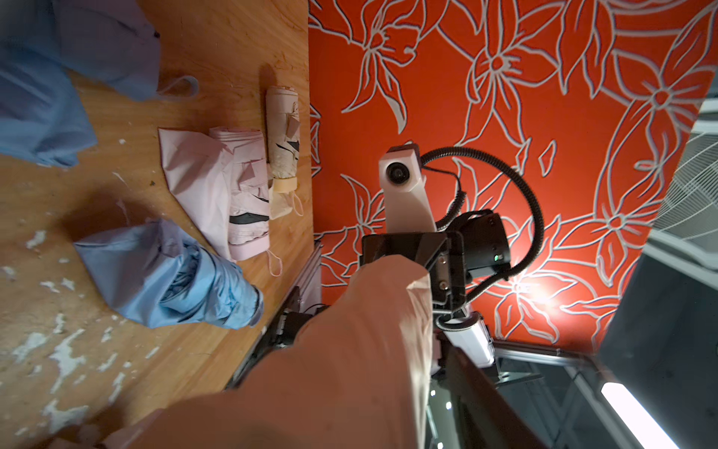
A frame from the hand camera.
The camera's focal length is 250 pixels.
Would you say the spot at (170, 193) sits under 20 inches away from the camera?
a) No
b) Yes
b
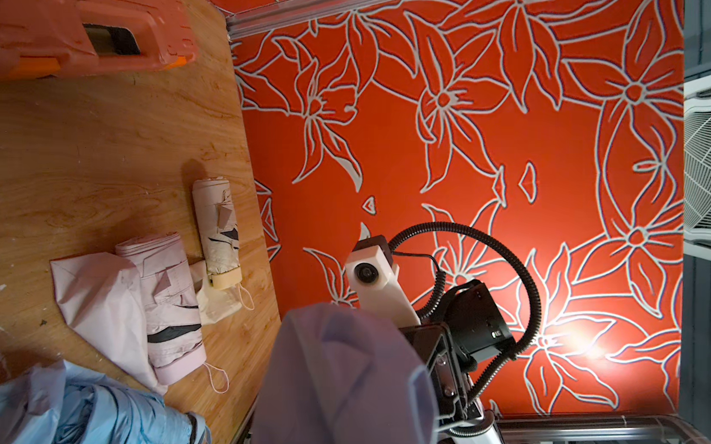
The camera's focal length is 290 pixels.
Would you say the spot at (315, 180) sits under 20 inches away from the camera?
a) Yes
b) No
b
